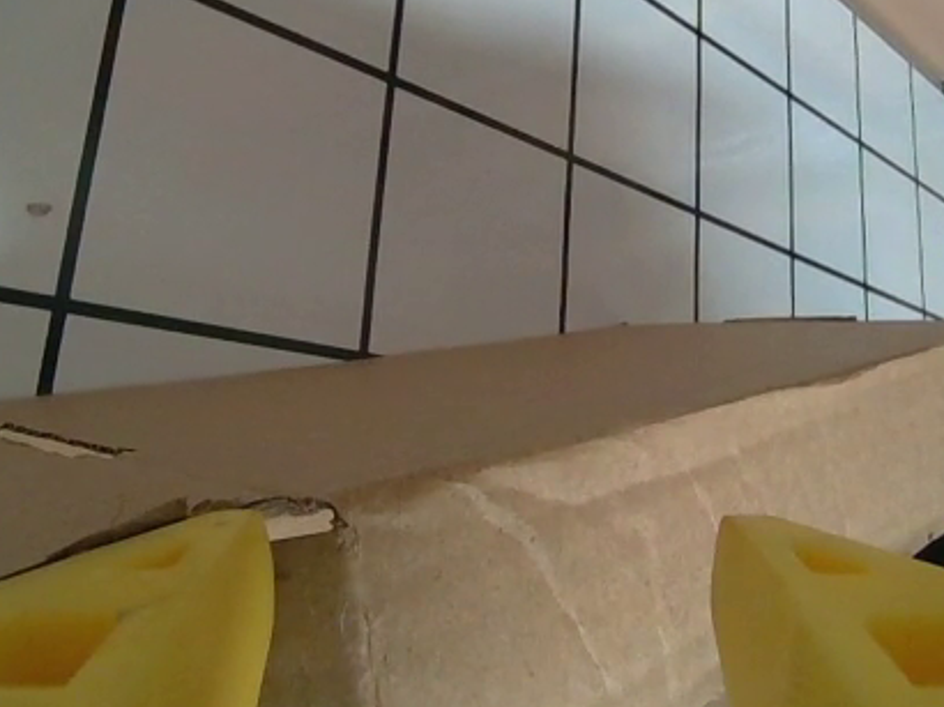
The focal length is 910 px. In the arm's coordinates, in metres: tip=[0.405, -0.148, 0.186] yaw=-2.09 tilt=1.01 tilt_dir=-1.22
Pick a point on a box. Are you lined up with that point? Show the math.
Box: at (493, 514)
Going straight down, the gripper lands at: (417, 549)
Gap right in the picture ≈ 0.012 m
Gap up in the picture ≈ 0.003 m
Picture right, in the arm's axes = (cos(yaw), sin(yaw)) = (cos(-2.09), sin(-2.09)) = (-0.496, -0.868)
Picture up, in the arm's axes = (-sin(yaw), cos(yaw)) = (0.868, -0.496)
Move = gap right * picture right + gap up * picture up = 0.012 * (-0.496, -0.868) + 0.003 * (0.868, -0.496) = (-0.003, -0.012) m
Target = tip + move = (0.405, -0.148) + (-0.003, -0.012) = (0.402, -0.160) m
Length of the move = sqrt((-0.003)^2 + (-0.012)^2) = 0.012 m
Lined up (within 0.02 m)? 0.012 < 0.02, so yes
